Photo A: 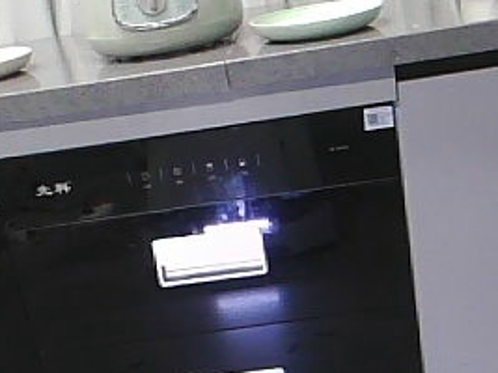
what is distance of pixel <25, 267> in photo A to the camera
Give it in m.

1.39 metres

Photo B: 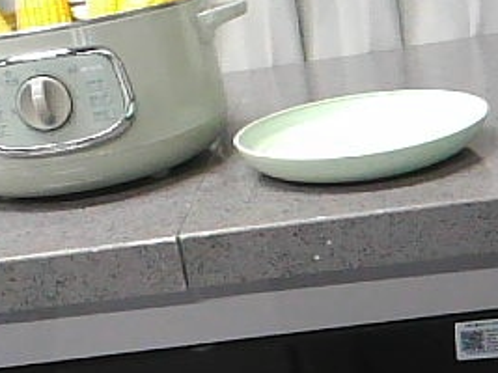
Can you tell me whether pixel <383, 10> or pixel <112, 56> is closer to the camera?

pixel <112, 56>

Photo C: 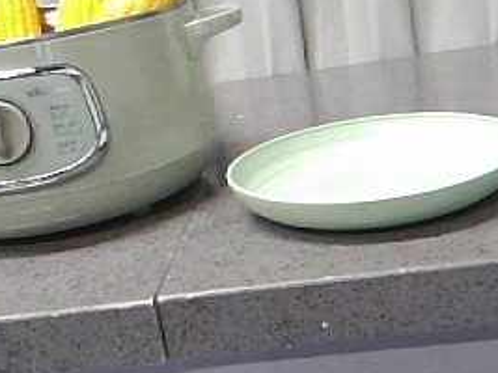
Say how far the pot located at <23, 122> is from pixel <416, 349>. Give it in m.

0.27 metres

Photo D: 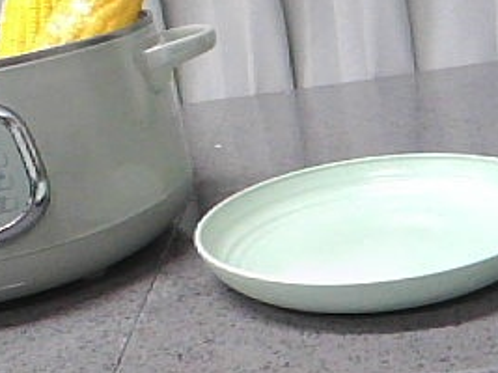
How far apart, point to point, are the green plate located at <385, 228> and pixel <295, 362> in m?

0.15 metres

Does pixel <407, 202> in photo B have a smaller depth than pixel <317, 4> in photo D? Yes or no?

yes

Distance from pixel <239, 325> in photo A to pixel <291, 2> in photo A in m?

0.75 metres

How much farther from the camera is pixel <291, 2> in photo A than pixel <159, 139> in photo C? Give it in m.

1.25 metres

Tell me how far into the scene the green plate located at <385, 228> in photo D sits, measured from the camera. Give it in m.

0.53 metres

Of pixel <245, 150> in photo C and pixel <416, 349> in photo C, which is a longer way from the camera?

pixel <245, 150> in photo C

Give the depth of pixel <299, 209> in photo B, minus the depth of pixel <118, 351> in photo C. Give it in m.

0.12 metres

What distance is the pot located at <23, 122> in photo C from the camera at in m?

0.58 metres

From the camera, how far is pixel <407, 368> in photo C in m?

0.53 metres

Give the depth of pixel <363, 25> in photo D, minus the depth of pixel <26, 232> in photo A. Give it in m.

-0.39 metres

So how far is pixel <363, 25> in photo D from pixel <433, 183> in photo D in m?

0.45 metres

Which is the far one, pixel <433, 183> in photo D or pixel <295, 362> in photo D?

pixel <433, 183> in photo D

